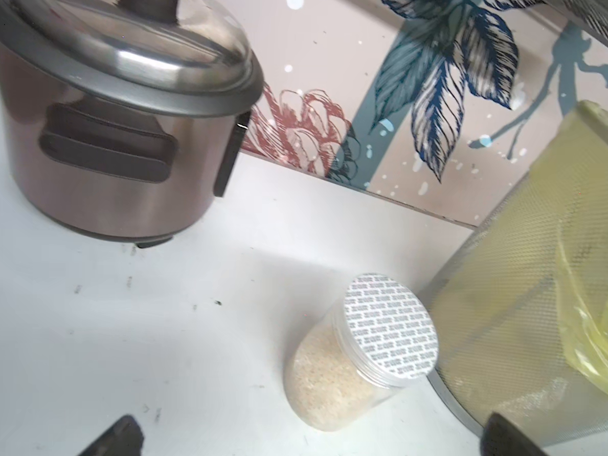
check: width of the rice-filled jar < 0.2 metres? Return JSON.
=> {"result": true}
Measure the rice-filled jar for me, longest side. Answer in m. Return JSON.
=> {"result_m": 0.141}
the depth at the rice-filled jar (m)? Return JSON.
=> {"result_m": 0.234}
